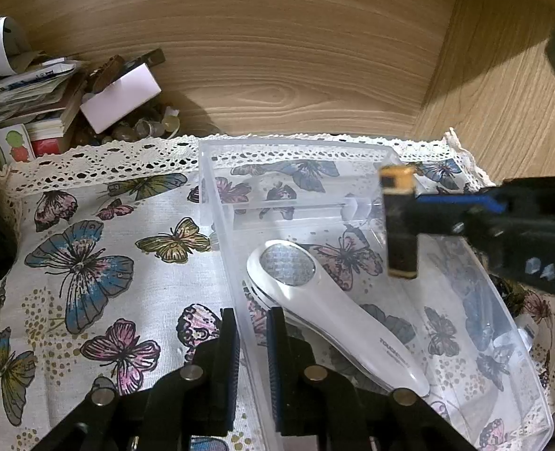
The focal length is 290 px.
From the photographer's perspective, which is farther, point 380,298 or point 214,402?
point 380,298

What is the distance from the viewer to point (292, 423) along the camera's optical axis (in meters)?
0.062

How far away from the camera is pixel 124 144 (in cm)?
21.6

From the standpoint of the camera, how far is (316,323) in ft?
0.525

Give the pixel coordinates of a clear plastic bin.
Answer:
(503, 411)

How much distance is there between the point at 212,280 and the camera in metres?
0.196

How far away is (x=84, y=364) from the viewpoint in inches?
5.14

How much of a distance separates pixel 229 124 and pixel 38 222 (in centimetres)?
25.6

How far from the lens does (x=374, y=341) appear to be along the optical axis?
0.155m

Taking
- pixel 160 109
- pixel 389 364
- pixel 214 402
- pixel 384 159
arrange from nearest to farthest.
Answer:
pixel 214 402, pixel 389 364, pixel 384 159, pixel 160 109

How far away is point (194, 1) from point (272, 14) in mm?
92

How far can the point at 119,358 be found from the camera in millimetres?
140

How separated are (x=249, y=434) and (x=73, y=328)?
129mm

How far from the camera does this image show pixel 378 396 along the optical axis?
0.070 meters

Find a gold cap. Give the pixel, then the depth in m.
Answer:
(400, 223), 0.156 m

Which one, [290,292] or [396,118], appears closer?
[290,292]

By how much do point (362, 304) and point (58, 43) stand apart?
15.30 inches

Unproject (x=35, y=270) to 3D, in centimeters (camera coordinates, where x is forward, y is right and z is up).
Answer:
(15.9, -18.1, -3.1)

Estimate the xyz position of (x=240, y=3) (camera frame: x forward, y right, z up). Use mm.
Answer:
(250, -35, 250)
